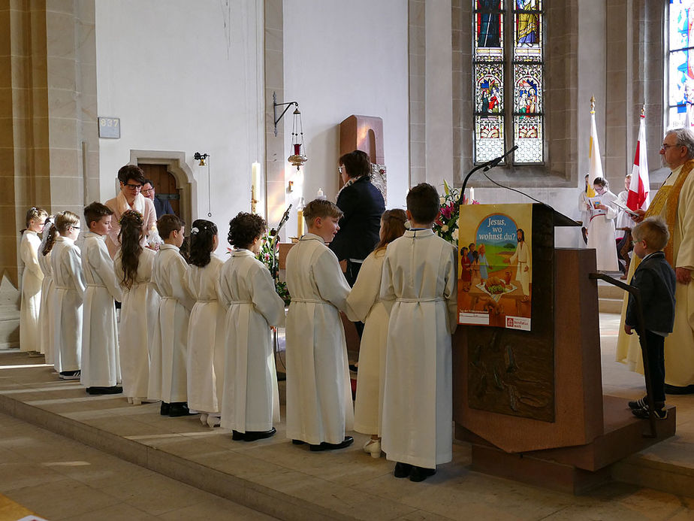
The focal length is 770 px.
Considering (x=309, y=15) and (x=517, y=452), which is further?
(x=309, y=15)

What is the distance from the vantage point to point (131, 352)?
6133mm

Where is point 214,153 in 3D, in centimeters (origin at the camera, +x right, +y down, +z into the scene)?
(-197, -158, 1139)

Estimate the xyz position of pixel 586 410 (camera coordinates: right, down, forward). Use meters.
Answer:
(1.14, 0.72, 3.67)

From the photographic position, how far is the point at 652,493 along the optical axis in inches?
154

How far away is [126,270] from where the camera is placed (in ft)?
20.0

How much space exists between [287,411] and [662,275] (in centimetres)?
247

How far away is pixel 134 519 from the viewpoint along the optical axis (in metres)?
4.03

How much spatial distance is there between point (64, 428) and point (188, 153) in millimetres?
6096

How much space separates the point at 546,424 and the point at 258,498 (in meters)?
1.54

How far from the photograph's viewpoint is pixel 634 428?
4.10 meters

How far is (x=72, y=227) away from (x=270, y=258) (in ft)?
7.10

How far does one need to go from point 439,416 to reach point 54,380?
4.46 metres

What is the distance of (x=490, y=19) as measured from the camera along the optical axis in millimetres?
15039

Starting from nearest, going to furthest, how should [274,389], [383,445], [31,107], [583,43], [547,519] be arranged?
[547,519] < [383,445] < [274,389] < [31,107] < [583,43]

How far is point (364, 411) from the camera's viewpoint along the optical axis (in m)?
4.48

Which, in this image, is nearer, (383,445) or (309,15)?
(383,445)

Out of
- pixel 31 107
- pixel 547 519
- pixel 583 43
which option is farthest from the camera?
pixel 583 43

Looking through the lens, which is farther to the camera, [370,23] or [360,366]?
[370,23]

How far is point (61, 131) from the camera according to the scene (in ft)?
30.4

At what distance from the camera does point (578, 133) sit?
14789 millimetres

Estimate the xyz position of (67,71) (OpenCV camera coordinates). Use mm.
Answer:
(-3390, -2299, 9320)

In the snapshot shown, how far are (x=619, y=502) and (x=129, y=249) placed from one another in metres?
4.04
